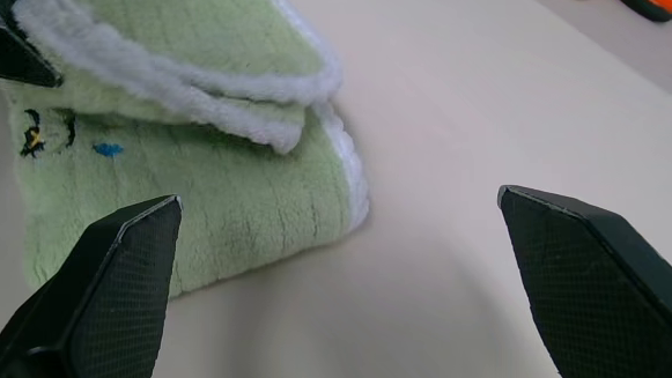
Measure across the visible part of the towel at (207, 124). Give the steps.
Physical size: about 12.0 cm
Endpoints: (17, 151), (332, 108)
Size in the image = sqrt((332 - 17)^2 + (151 - 108)^2) = 318 px
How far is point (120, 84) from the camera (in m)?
0.132
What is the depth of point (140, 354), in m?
0.075
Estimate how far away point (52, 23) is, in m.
0.126
